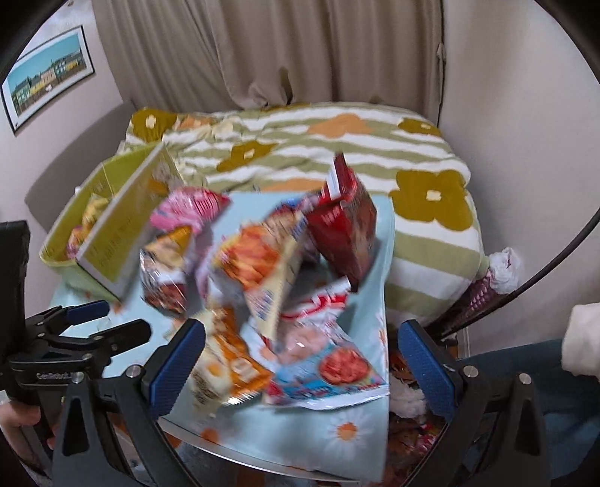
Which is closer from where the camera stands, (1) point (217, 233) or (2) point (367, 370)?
(2) point (367, 370)

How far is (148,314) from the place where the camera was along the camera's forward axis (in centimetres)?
27.6

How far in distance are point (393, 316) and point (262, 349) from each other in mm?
439

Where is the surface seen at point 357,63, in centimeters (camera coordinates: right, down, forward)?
(31.0, -103.7, 88.9)

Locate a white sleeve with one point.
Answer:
[581, 337]

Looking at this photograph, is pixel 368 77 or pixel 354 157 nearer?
pixel 354 157

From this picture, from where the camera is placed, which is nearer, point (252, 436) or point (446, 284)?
point (252, 436)

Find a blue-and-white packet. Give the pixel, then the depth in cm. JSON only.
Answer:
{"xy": [330, 378], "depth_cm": 16.0}

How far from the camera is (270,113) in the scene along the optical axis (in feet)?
3.211

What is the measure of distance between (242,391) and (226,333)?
2.41 inches

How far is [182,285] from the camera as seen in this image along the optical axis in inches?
9.76

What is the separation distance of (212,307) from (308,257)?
0.112 m

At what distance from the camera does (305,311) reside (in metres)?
0.194

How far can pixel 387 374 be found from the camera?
0.528 ft

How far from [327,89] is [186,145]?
0.830 m

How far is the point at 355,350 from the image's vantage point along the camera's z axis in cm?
16.6

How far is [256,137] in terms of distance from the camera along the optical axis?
0.882m

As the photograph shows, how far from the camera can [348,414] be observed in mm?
169

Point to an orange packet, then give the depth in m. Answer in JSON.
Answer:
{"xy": [224, 370], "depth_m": 0.187}

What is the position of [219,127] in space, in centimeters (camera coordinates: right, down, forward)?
(-39.8, -63.3, 95.7)
